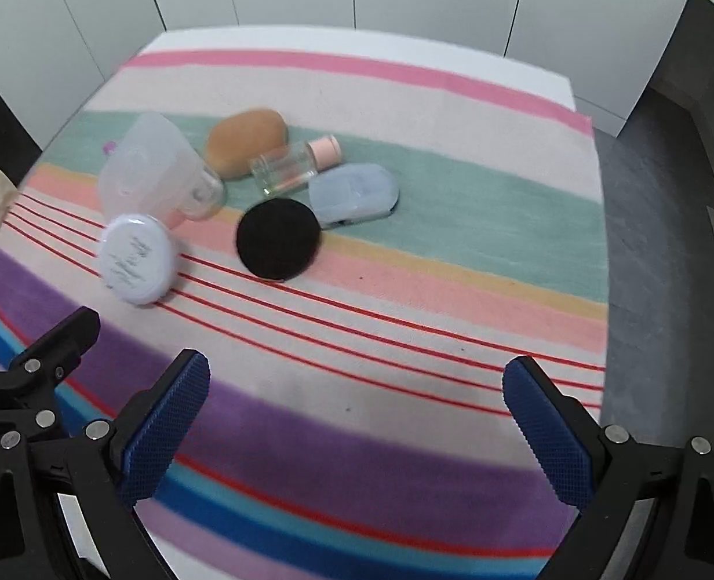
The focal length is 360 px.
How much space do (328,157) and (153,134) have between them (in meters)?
0.127

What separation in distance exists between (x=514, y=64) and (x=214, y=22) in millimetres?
1265

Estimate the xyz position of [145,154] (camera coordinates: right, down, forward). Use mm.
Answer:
(-145, -89, 200)

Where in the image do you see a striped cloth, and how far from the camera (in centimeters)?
(409,132), 25.1 centimeters

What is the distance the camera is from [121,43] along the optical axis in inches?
35.81

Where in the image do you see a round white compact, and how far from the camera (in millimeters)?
(137,259), 185 millimeters

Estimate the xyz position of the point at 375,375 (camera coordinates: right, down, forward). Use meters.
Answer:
(0.010, 0.046, 0.188)

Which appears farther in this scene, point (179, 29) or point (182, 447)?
point (179, 29)

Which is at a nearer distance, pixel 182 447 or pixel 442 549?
pixel 442 549

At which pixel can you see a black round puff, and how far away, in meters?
(279, 239), 0.211 meters

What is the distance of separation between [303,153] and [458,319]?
146 mm

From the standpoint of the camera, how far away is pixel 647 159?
2.675ft

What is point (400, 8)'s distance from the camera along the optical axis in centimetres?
77.7

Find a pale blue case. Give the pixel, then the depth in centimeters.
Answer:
(354, 193), 21.7 centimeters

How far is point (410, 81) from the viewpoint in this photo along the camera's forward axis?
0.907ft

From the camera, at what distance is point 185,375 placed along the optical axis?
0.309 ft

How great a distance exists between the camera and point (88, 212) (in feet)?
0.773

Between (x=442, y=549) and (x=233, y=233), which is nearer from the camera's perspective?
(x=442, y=549)

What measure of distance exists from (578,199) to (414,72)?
18.5 centimetres

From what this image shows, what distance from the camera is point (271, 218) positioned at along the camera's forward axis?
21.5 cm

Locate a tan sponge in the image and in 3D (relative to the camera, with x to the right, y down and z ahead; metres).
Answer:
(247, 139), at (-0.079, -0.107, 0.233)

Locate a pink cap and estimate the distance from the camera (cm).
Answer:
[325,150], 22.0 cm

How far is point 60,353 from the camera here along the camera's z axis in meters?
0.102
